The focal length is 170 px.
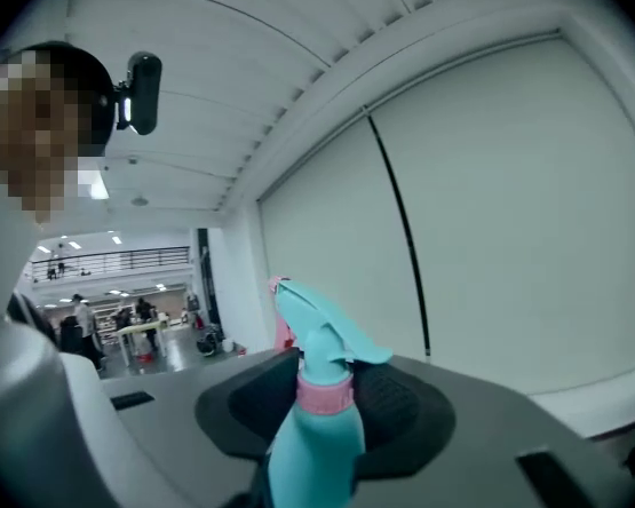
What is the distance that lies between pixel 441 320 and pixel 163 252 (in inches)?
298.27

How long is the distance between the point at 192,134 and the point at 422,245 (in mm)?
2304

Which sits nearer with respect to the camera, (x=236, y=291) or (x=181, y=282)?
(x=236, y=291)

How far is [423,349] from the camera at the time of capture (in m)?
0.969

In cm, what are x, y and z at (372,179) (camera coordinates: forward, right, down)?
(121.8, 40.7, -56.8)

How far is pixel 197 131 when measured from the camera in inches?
53.82

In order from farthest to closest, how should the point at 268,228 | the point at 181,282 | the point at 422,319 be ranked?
the point at 181,282 > the point at 268,228 > the point at 422,319

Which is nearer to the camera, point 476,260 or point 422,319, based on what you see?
point 476,260

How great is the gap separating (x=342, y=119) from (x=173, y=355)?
538.5cm

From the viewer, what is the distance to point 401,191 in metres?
1.071

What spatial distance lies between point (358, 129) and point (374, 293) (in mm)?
1342

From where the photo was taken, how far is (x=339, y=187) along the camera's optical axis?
1.445m

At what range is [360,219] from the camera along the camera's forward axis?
1.311 meters

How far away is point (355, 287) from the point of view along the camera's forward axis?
137.2cm

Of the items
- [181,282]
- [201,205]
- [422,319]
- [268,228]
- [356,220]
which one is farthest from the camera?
[181,282]

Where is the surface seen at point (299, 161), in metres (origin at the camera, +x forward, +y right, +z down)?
(1.776, -0.202, -1.004)

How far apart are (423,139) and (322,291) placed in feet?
4.903

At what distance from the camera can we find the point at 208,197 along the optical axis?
8.544 feet

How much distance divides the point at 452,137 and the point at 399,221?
2.124 feet

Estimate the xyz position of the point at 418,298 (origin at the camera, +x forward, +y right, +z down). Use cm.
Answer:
(101.6, 66.5, 28.5)

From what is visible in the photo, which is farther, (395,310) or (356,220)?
(356,220)

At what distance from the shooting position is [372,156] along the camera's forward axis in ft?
3.945

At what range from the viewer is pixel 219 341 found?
351.1 cm
